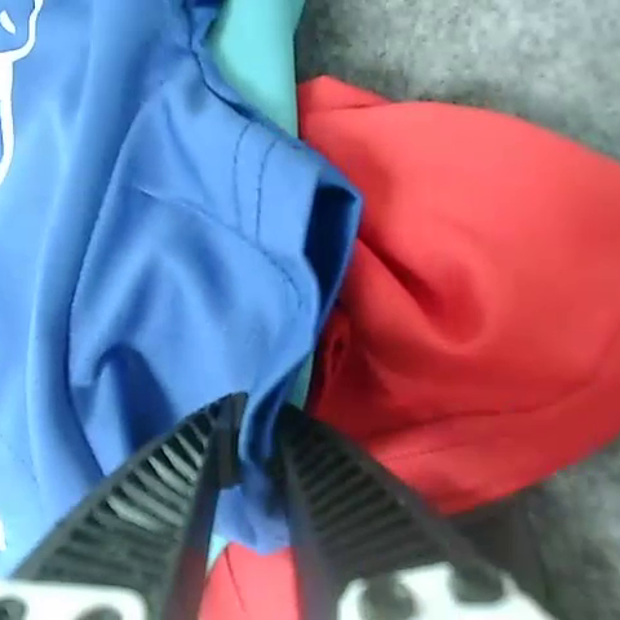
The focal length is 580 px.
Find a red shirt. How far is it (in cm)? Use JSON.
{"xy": [482, 297], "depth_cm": 10.5}
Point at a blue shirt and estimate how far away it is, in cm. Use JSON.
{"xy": [134, 260], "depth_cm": 12.0}
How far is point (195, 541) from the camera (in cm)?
9.4
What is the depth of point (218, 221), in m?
0.116
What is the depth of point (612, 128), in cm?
13.1
